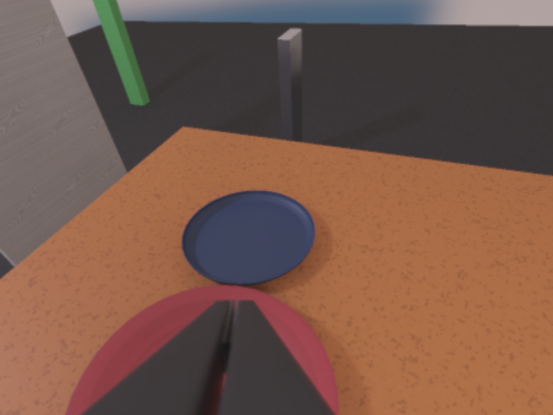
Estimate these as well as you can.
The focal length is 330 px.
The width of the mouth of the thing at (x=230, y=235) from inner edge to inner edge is 16.0 centimetres.
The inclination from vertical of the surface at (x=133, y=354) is 73 degrees.
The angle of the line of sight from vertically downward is 51 degrees.
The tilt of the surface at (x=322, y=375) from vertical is 75 degrees.
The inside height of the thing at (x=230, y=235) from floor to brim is 1.1 centimetres.
